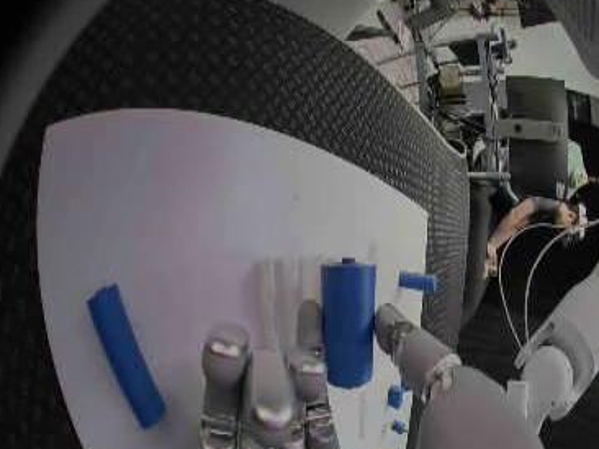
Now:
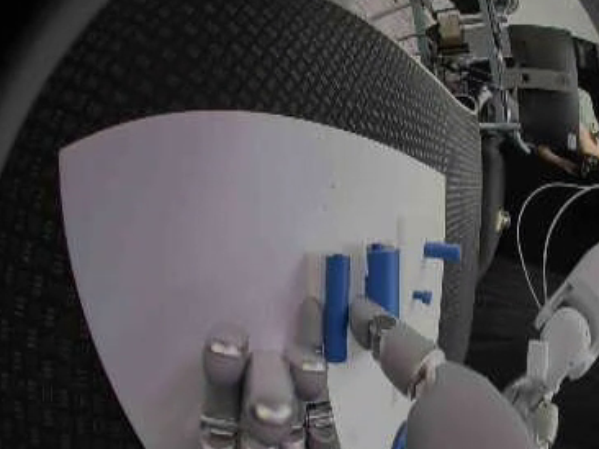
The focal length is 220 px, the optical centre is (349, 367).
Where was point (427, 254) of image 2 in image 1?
[403, 284]
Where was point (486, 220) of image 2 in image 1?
[474, 267]
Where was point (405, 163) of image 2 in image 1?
[385, 190]
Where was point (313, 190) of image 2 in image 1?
[284, 199]
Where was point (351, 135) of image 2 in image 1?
[329, 154]
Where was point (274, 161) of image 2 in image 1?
[247, 165]
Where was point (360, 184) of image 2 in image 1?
[335, 202]
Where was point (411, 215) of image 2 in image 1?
[389, 243]
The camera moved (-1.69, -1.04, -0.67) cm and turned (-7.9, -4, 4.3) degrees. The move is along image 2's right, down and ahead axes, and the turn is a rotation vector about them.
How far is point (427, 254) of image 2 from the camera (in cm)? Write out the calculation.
In image 1: (403, 284)
Lens distortion: too large to triangulate
Depth by eye ≈ 22.7 cm
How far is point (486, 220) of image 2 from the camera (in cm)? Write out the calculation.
In image 1: (474, 267)
Lens distortion: too large to triangulate
Depth by eye ≈ 107.1 cm
